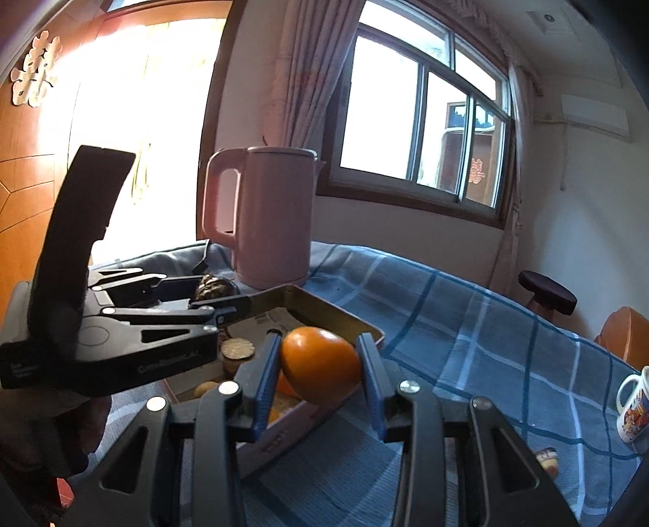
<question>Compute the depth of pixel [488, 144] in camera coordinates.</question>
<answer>Roughly 1.558m from the viewpoint.</answer>
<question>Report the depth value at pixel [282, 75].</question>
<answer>0.753m or so.</answer>
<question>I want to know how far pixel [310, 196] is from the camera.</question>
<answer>Its depth is about 0.385m.</answer>
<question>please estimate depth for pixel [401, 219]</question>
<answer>Depth: 1.369m.</answer>
